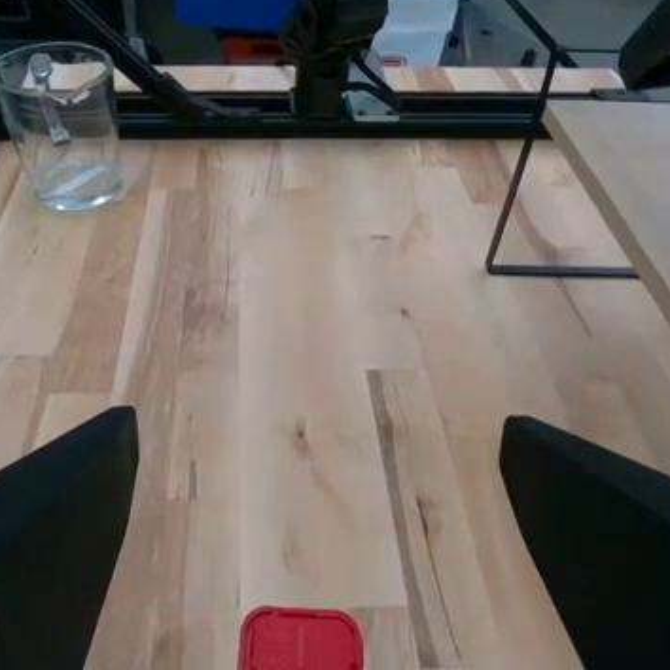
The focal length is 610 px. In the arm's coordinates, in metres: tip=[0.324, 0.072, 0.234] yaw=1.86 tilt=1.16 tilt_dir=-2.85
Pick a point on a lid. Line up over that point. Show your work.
Lid: pixel (294, 638)
Where the gripper would land: below the image
Gap right in the image ≈ -0.003 m
Gap up in the image ≈ 0.023 m
Image right, in the arm's axes = (cos(yaw), sin(yaw)) = (cos(1.86), sin(1.86)) = (-0.285, 0.958)
Image up, in the arm's axes = (-sin(yaw), cos(yaw)) = (-0.958, -0.285)
Move = gap right * image right + gap up * image up = -0.003 * (-0.285, 0.958) + 0.023 * (-0.958, -0.285) = (-0.021, -0.009) m
New position = tip + move = (0.324, 0.072) + (-0.021, -0.009) = (0.303, 0.063) m
Distance to move = sqrt((-0.021)^2 + (-0.009)^2) = 0.023 m
Lined up before the move (within 0.02 m)? 0.023 >= 0.02, so no
